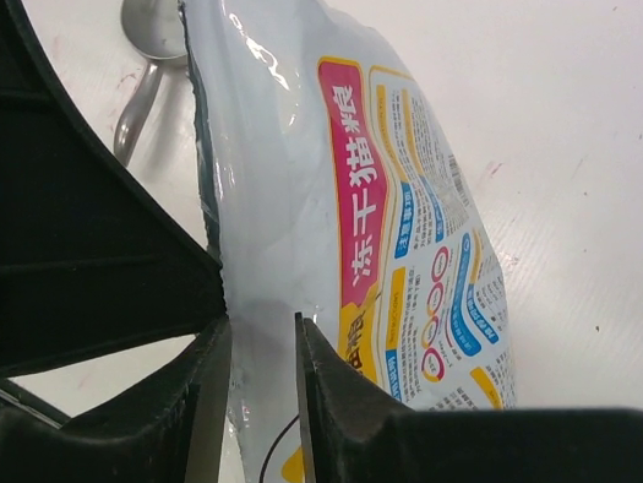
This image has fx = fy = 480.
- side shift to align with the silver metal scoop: Left 0.110 meters
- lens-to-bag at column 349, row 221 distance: 0.165 meters
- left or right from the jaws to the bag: Right
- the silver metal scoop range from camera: 0.435 meters
